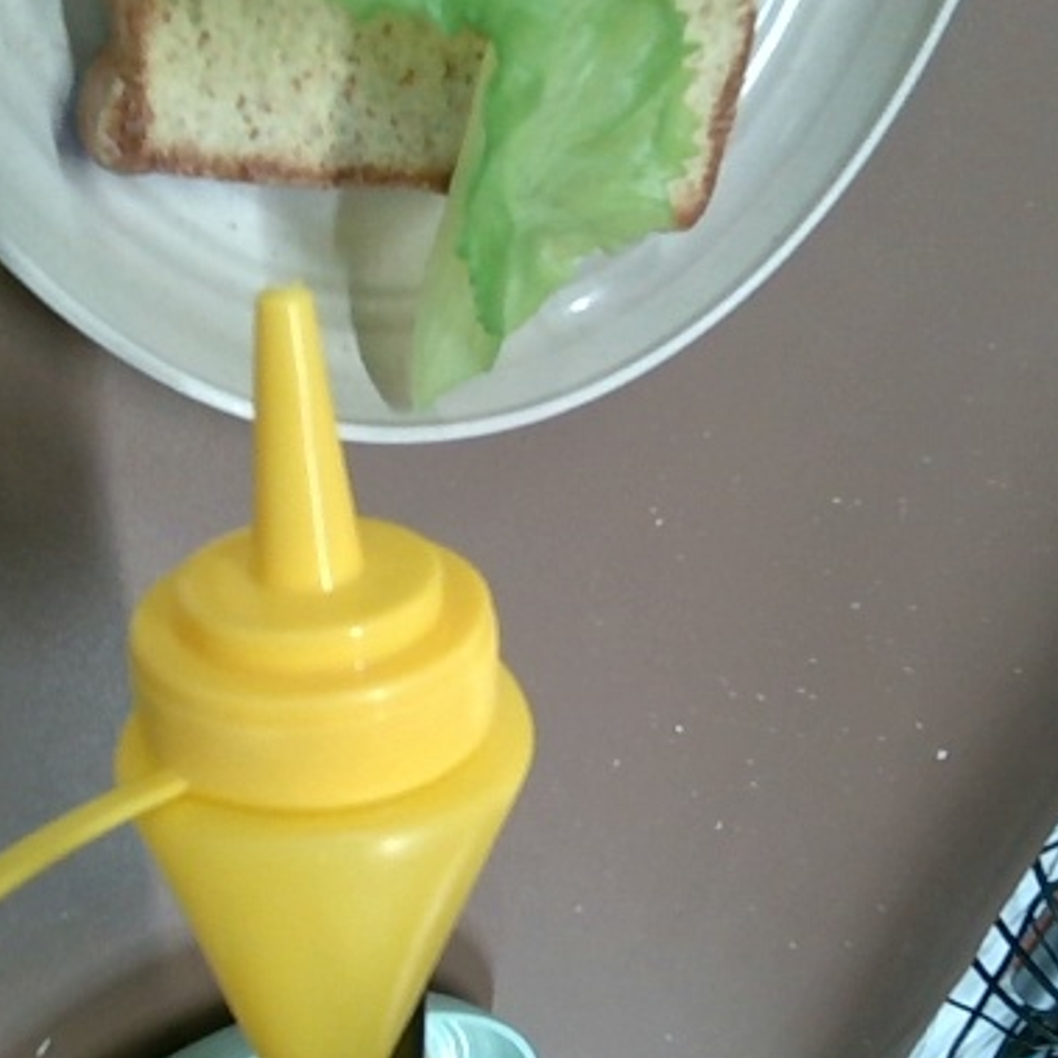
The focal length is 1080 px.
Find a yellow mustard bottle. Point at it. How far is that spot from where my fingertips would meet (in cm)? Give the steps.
Where the fingertips would meet: pixel (360, 1046), depth ≈ 16.4 cm
Yellow mustard bottle: pixel (333, 704), depth ≈ 9.6 cm
Ahead = object depth - fingertip depth = 9.6 - 16.4 = -6.8 cm
Right of the fingertips ≈ 0.2 cm
Down from the fingertips ≈ -5.5 cm
Total distance = √(ahead² + right² + down²) = √((-6.8)² + 0.2² + (-5.5)²) = 8.7 cm
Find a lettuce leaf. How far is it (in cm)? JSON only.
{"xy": [582, 132], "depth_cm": 18.1}
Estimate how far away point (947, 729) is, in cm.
45.1
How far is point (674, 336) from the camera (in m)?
0.22
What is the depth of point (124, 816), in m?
0.10
